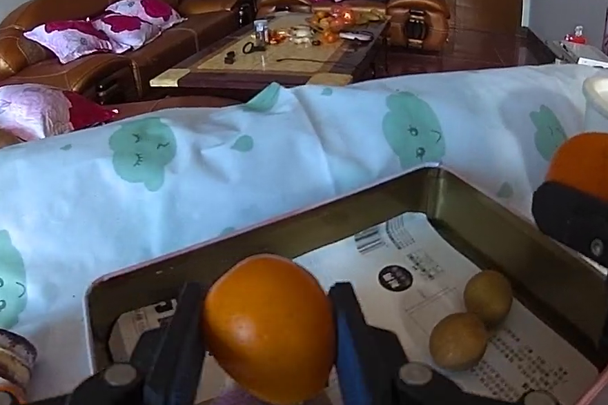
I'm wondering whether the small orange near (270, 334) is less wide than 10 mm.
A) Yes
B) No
B
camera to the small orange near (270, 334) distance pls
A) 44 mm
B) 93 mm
B
